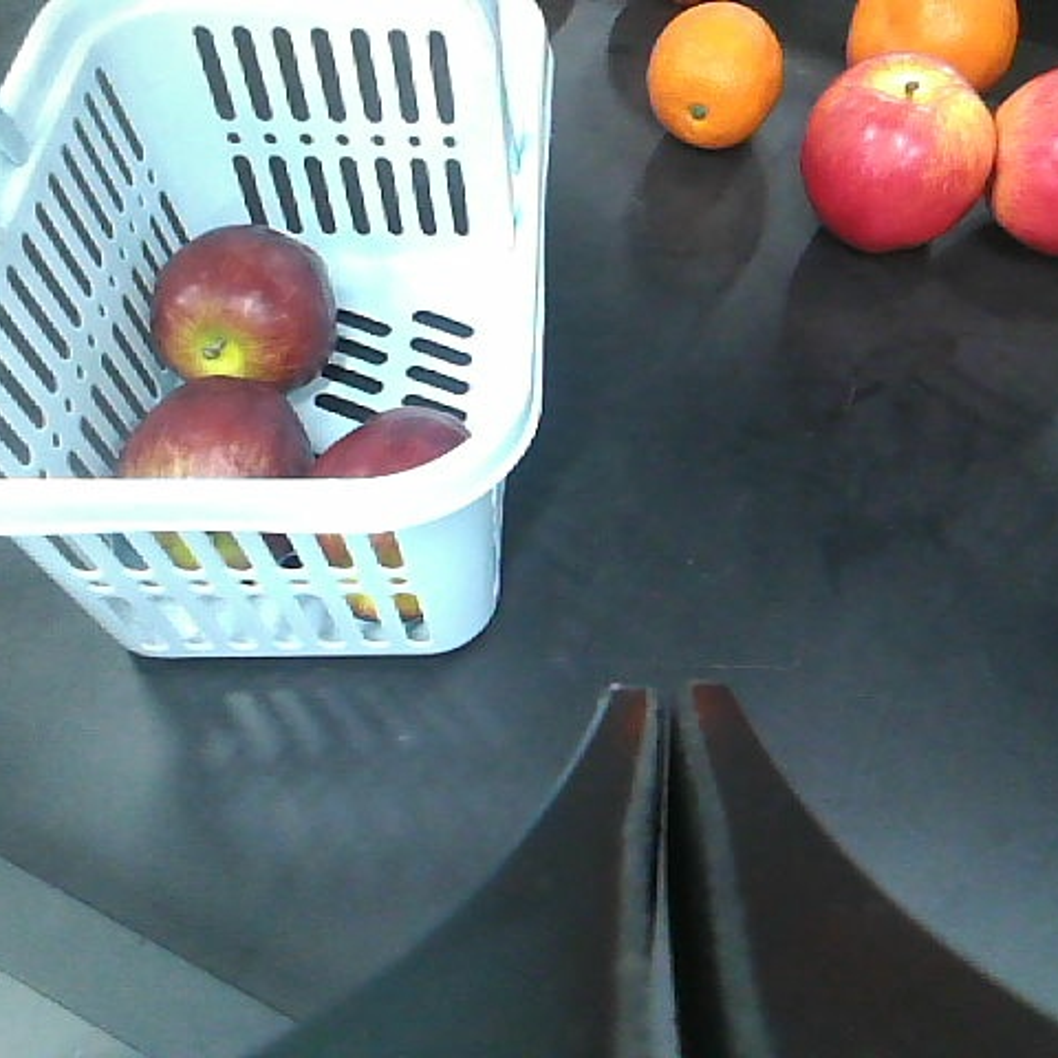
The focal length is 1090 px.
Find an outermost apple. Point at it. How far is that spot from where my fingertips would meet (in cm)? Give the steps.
Where the fingertips would meet: at (663, 770), depth ~ 12.0 cm
Outermost apple: at (900, 133), depth ~ 52.8 cm
Ahead = object depth - fingertip depth = 52.8 - 12.0 = 40.8 cm
Right of the fingertips ~ 11.4 cm
Down from the fingertips ~ -20.6 cm
Total distance = sqrt(ahead**2 + right**2 + down**2) = sqrt(40.8**2 + 11.4**2 + (-20.6)**2) = 47.1 cm
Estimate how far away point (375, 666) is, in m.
0.440
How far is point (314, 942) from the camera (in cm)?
38.2
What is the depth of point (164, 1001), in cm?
31.6
